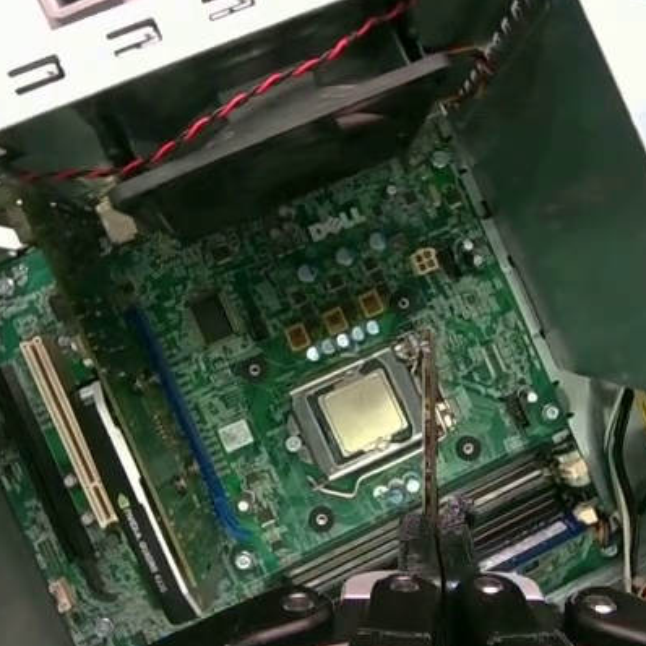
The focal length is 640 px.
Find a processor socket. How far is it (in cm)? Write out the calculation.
Location: (357, 414)
Edges: (340, 367), (382, 462)
Apparent span = sqrt((382 - 340)^2 + (462 - 367)^2) = 104 px
Real span: about 4.8 cm
Distance from the camera = focal length * real span / apparent span = 640 * 4.8 / 104 = 29.5 cm
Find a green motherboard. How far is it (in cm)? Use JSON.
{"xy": [245, 353], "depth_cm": 29.4}
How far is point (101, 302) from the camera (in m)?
0.248
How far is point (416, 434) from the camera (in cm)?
29.6
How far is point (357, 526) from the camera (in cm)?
29.6
